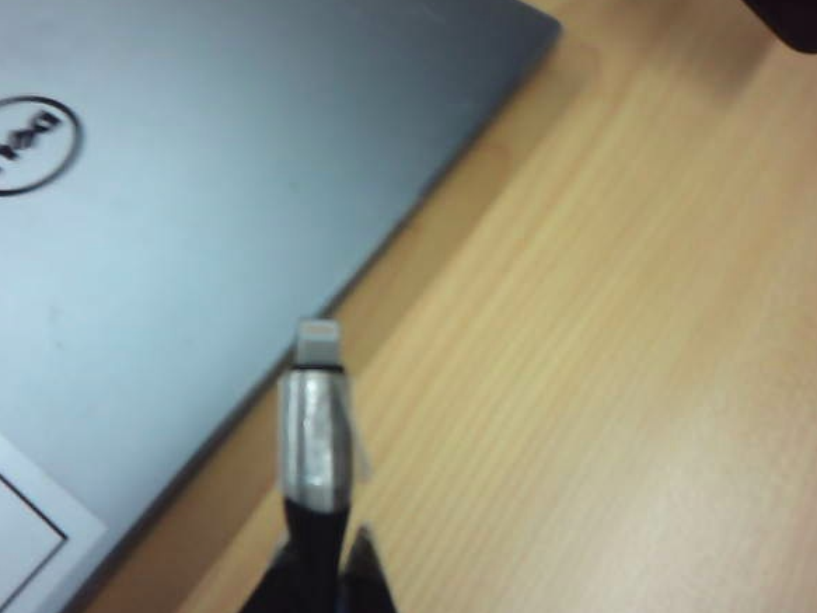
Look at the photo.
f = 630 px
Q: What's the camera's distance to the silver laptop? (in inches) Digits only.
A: 8.1
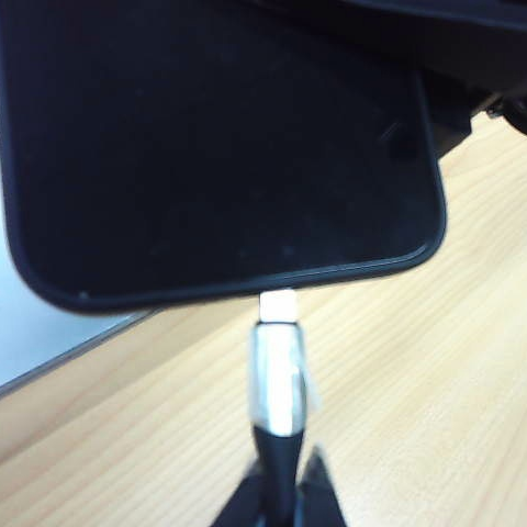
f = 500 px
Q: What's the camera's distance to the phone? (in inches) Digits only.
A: 3.5
